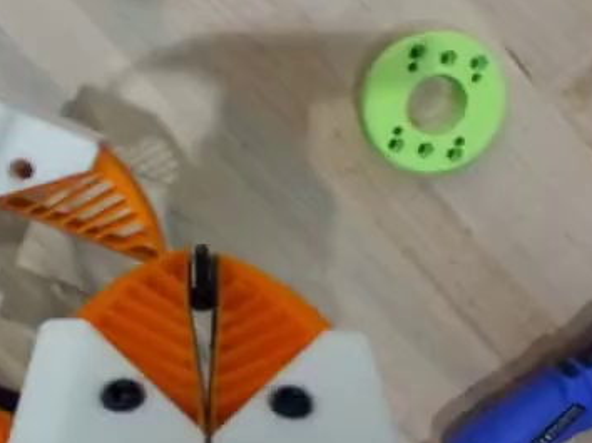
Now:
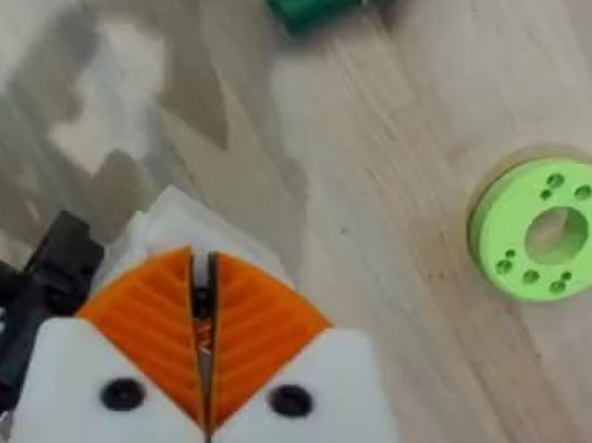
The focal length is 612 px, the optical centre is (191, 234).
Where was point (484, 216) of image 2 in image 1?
[363, 99]
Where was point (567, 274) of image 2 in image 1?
[460, 140]
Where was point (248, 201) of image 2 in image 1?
[150, 137]
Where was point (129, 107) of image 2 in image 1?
[26, 76]
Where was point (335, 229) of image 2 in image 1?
[235, 147]
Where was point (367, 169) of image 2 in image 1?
[248, 84]
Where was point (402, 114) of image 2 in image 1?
[265, 26]
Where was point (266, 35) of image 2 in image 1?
out of view
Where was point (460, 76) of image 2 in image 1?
out of view
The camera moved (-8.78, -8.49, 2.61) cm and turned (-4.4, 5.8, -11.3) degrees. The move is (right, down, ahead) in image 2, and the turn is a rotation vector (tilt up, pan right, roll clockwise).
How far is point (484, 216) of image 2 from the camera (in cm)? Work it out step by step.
Same point in image 1: (363, 99)
Lens distortion: small
With the camera's turn undone = (363, 99) rotated by (4.4, -5.8, 11.3) degrees = (328, 83)
Parallax in x = 328 − 484 = -156 px
Pixels from centre = 328 − 191 = 137 px
Depth = (focal length × move right − pixels from centre × move ahead) / parallax = (612 × (-8.78) − 137 × 2.61) / (-156) = (-5373.36 − 357.57) / (-156) = -5730.93 / (-156) = 36.7 cm
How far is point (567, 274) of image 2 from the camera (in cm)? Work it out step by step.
Same point in image 1: (460, 140)
Lens distortion: small
With the camera's turn undone = (460, 140) rotated by (4.4, -5.8, 11.3) degrees = (409, 144)
Parallax in x = 409 − 567 = -158 px
Pixels from centre = 409 − 191 = 218 px
Depth = (focal length × move right − pixels from centre × move ahead) / parallax = (612 × (-8.78) − 218 × 2.61) / (-158) = (-5373.36 − 568.98) / (-158) = -5942.34 / (-158) = 37.6 cm
